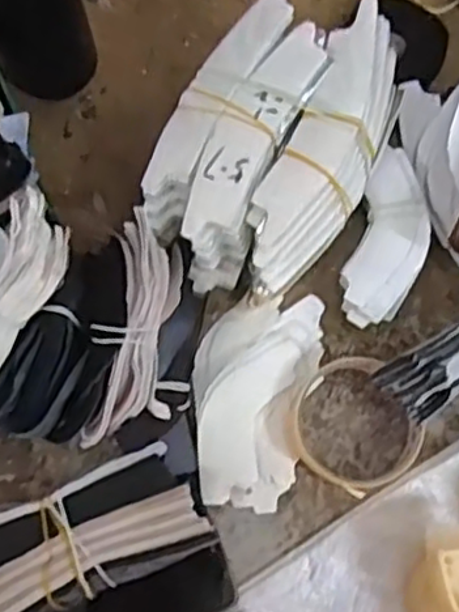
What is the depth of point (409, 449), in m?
0.498
